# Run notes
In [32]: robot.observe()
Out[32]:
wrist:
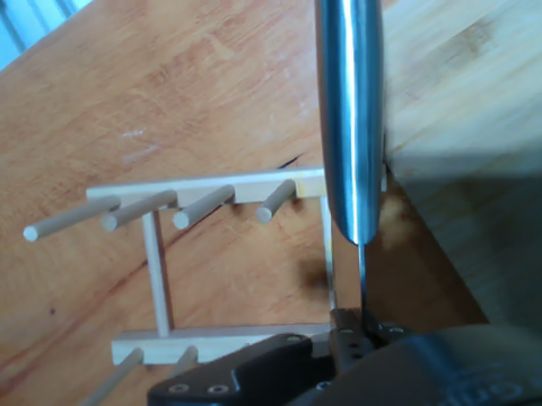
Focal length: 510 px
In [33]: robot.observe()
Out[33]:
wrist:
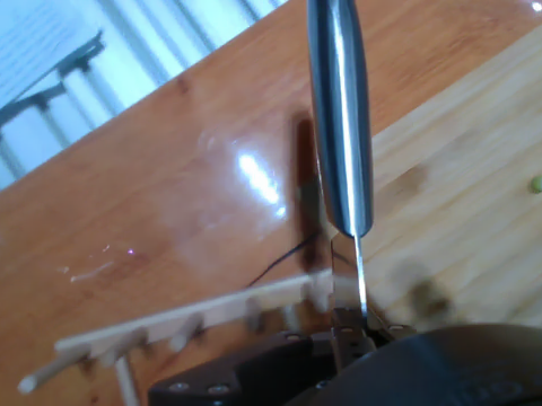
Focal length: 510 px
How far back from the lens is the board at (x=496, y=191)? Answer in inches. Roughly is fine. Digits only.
15

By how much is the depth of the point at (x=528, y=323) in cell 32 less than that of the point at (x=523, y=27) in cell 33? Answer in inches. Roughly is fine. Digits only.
3

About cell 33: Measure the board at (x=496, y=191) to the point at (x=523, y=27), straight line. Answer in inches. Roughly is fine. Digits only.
5

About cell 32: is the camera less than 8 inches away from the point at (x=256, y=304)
No

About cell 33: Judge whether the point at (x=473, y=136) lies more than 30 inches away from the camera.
No

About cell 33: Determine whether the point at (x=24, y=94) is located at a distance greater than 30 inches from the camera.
No

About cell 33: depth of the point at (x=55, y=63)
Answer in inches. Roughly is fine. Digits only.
15

